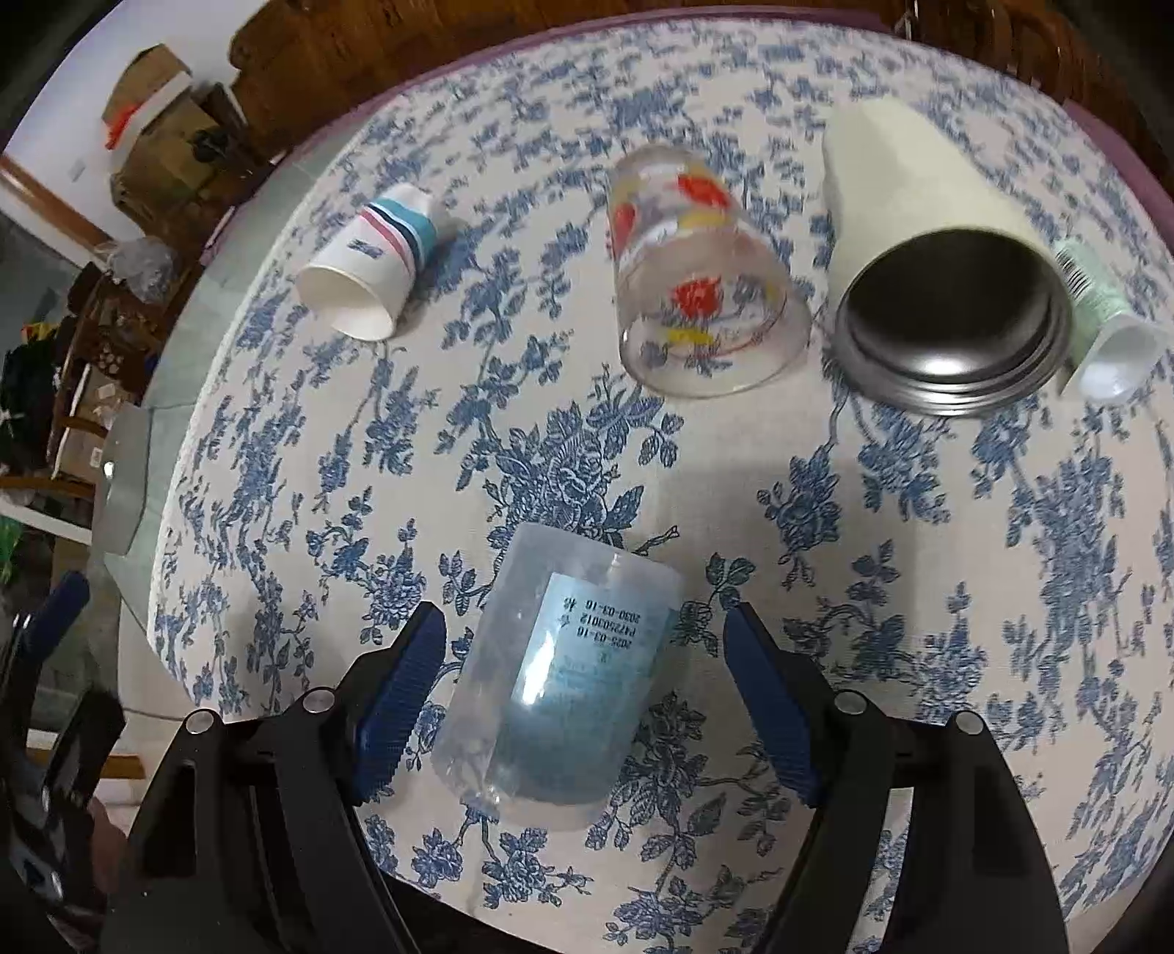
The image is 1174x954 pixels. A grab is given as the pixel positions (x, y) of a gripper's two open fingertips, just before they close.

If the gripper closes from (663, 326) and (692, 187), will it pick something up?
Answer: No

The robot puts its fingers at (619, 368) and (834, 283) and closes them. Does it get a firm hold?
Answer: No

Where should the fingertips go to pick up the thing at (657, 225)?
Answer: [[593, 268], [762, 219]]

